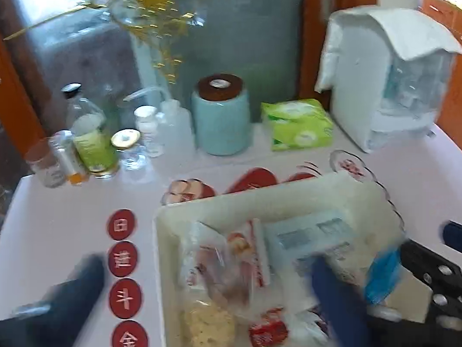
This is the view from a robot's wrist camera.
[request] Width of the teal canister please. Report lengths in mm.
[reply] 106 millimeters, roughly.
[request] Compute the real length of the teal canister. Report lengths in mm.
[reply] It's 157 millimeters long.
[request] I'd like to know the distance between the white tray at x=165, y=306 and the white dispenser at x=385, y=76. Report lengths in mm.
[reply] Close to 464 millimeters.
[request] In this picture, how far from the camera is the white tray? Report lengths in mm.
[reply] I'd say 264 millimeters.
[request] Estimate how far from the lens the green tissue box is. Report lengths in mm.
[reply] About 473 millimeters from the camera.
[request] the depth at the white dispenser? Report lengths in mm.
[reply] Approximately 339 millimeters.
